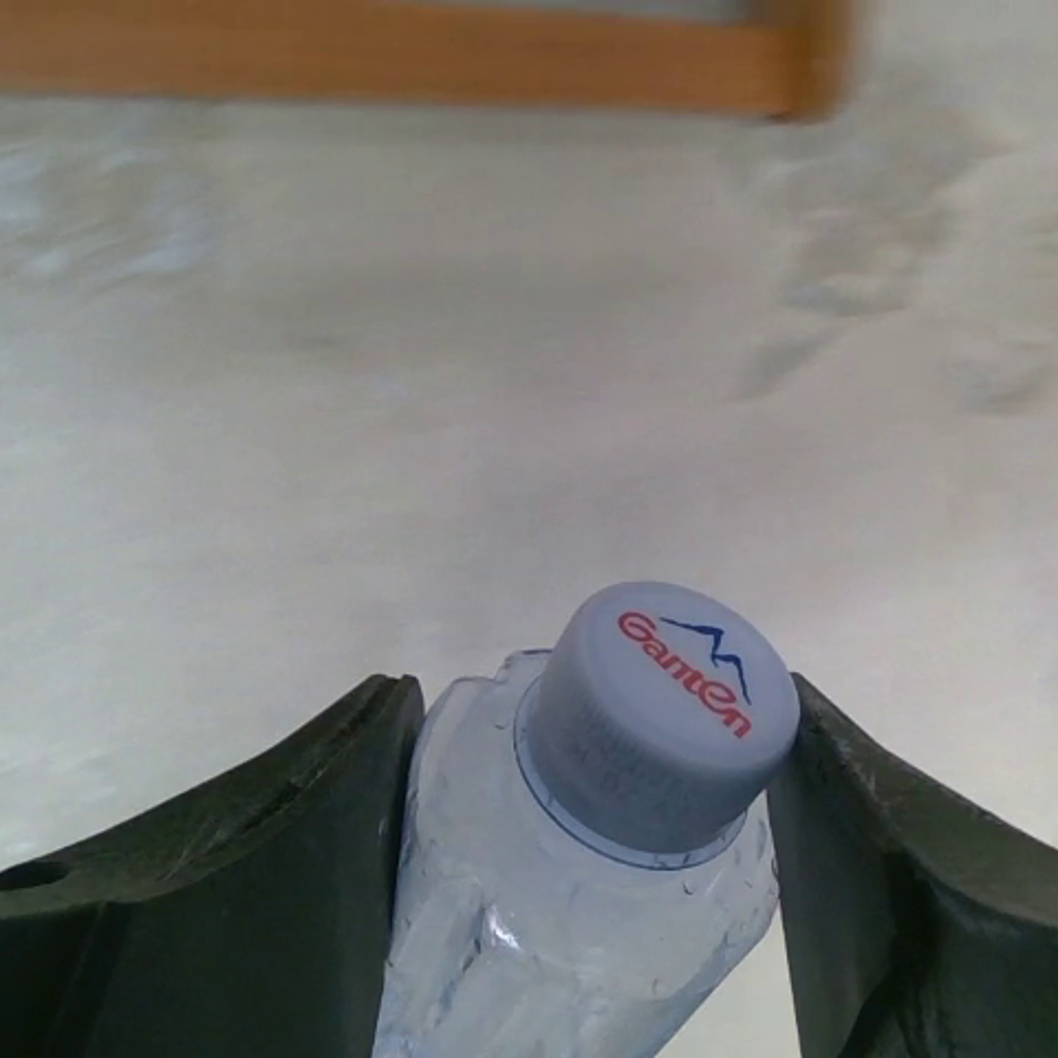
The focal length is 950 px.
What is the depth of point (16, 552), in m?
0.213
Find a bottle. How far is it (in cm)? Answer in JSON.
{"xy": [585, 891], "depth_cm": 13.1}
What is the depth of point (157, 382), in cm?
21.7
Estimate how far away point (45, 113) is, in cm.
19.6
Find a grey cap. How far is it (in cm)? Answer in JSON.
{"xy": [657, 717], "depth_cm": 12.1}
